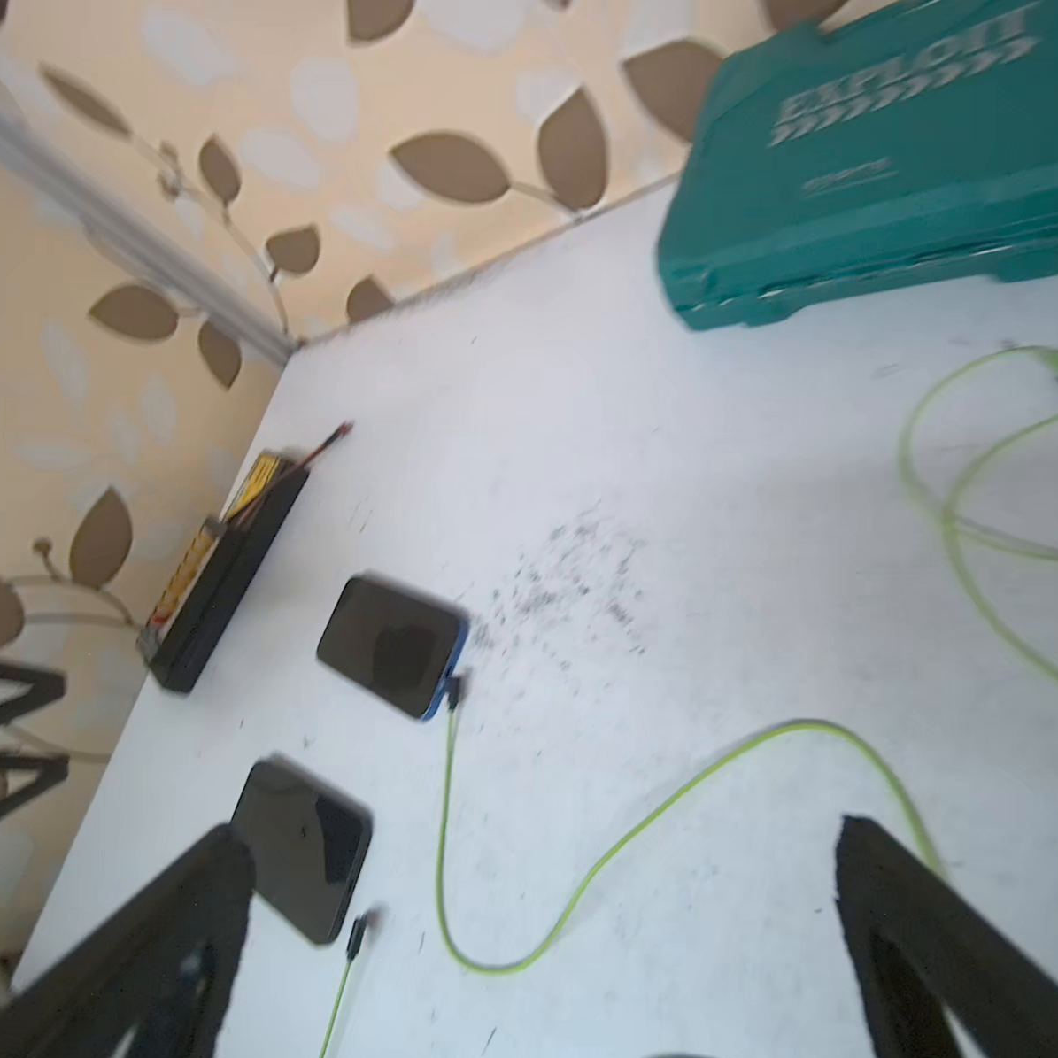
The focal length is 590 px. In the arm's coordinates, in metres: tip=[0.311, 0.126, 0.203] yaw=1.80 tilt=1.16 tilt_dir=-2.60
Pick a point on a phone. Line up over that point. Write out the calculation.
Phone: pixel (395, 636)
Going straight down, the gripper lands at: (828, 917)
Error right in the image ≈ -0.257 m
Error up in the image ≈ 0.169 m
Image right, in the arm's axes = (cos(yaw), sin(yaw)) = (cos(1.80), sin(1.80)) = (-0.227, 0.974)
Image up, in the arm's axes = (-sin(yaw), cos(yaw)) = (-0.974, -0.227)
Move = error right × image right + error up × image up = -0.257 × (-0.227, 0.974) + 0.169 × (-0.974, -0.227) = (-0.106, -0.289) m
New position = tip + move = (0.311, 0.126) + (-0.106, -0.289) = (0.205, -0.163) m
Distance to move = √((-0.106)² + (-0.289)²) = 0.308 m
Lined up before moving (within 0.02 m)? 0.308 ≥ 0.02, so no
